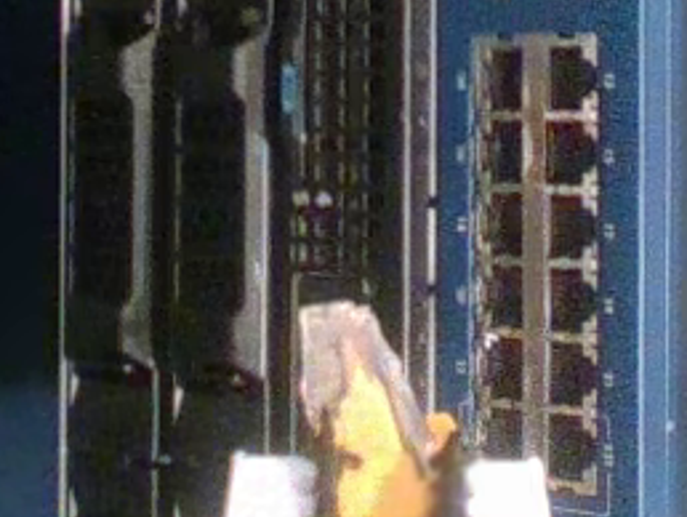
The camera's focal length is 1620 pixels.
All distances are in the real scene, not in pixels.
Can you estimate how far the spot at pixel x=501, y=89 is from the spot at pixel x=75, y=470?
Straight line: 12.7 centimeters.
How far is the spot at pixel x=520, y=25 from the spot at pixel x=283, y=30?
It's about 4.9 centimeters.
Are the camera and the spot at pixel x=485, y=395 separated by more than 21 centimeters? Write 1 for yes and 0 for no.
1
closer one? the spot at pixel x=75, y=470 / the spot at pixel x=501, y=89
Looks like the spot at pixel x=501, y=89.
What's the range from the camera to the spot at pixel x=557, y=179?
30.9 centimeters.
How far is the spot at pixel x=557, y=179 located from the spot at pixel x=613, y=473?
Roughly 5.6 centimeters in a straight line.
